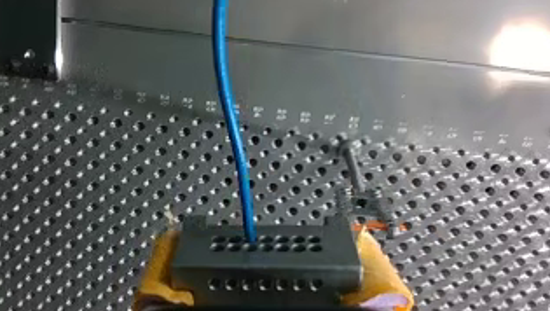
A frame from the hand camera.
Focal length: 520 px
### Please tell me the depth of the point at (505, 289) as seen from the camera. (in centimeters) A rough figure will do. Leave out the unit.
47

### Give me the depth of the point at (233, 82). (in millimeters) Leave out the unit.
434

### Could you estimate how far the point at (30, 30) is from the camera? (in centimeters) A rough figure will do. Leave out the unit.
43

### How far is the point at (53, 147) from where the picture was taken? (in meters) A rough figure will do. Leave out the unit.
0.46

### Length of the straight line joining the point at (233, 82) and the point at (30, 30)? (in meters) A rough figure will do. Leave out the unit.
0.17

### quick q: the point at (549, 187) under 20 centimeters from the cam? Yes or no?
no

